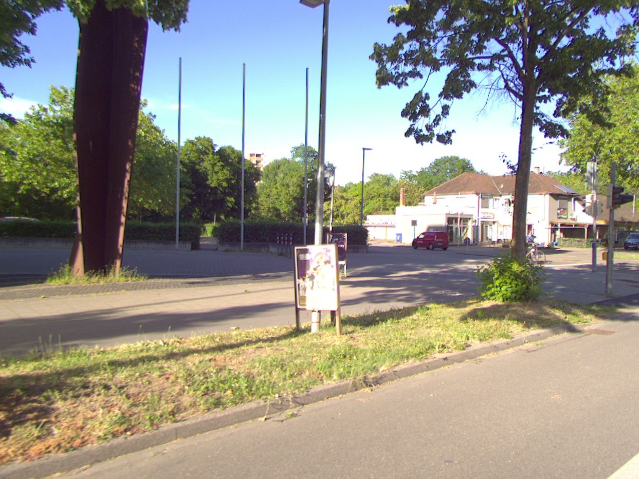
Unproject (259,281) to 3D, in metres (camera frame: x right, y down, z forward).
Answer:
(-1.50, 1.00, 12.72)

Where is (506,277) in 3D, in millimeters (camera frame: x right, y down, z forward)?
(3507, 689, 9697)

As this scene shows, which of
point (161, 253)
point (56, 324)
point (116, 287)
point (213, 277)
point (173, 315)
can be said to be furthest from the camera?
point (161, 253)

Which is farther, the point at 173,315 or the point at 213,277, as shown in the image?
the point at 213,277

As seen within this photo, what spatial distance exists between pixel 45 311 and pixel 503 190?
229 feet

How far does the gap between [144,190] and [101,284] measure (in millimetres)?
30225

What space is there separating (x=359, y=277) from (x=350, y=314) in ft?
19.6

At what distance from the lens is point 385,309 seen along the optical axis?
9.22 m

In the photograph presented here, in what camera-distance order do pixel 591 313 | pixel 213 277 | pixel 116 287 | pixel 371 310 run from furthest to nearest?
1. pixel 213 277
2. pixel 116 287
3. pixel 591 313
4. pixel 371 310

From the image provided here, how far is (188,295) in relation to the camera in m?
10.2

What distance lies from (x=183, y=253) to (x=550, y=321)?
58.0 feet

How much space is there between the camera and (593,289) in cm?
1423

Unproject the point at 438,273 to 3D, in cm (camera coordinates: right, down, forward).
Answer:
(394, 108, 1705)

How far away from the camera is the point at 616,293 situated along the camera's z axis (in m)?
13.4

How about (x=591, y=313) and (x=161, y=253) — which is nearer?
(x=591, y=313)

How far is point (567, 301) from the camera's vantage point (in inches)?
435

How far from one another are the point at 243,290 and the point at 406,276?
20.7ft

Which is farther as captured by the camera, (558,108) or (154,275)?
(154,275)

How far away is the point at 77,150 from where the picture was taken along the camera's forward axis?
11284mm

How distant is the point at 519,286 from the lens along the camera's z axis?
9.54 meters

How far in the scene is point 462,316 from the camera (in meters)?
8.21

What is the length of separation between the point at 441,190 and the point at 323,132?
67040mm

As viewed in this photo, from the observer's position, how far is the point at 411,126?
10779mm
